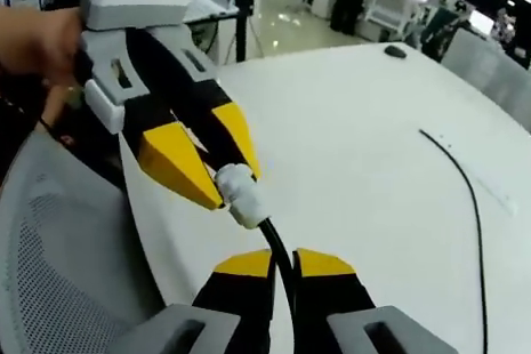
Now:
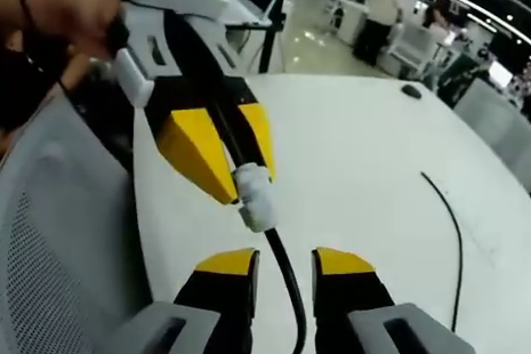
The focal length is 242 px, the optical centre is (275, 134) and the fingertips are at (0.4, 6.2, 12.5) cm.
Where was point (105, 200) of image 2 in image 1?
[104, 221]
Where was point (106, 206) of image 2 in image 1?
[106, 226]
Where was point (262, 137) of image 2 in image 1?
[239, 136]
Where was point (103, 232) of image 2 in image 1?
[107, 252]
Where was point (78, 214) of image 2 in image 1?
[79, 241]
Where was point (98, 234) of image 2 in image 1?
[103, 255]
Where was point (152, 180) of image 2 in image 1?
[146, 192]
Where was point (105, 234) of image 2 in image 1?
[110, 254]
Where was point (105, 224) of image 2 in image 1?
[108, 242]
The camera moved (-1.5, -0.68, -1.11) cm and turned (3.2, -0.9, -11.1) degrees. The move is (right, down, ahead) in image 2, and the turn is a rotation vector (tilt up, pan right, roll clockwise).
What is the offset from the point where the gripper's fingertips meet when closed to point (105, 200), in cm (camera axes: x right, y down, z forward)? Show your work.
Same point in image 1: (104, 221)
Lens distortion: too large to triangulate
Depth by eye ≈ 25.4 cm
Right of the camera ≈ -22.5 cm
Down from the camera ≈ 8.8 cm
From the fingertips = (right, down, depth) - fingertips = (-22.5, 8.8, 25.4) - (0.4, 6.2, 12.5) = (-22.9, 2.6, 12.9) cm
If I closed now, would that point be between the fingertips? no
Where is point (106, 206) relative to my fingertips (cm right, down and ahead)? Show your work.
Same point in image 1: (106, 226)
Lens distortion: too large to triangulate
Depth by eye ≈ 25.2 cm
Right of the camera ≈ -22.3 cm
Down from the camera ≈ 9.5 cm
From the fingertips = (right, down, depth) - fingertips = (-22.3, 9.5, 25.2) - (0.4, 6.2, 12.5) = (-22.7, 3.3, 12.7) cm
If I closed now, would that point be between the fingertips? no
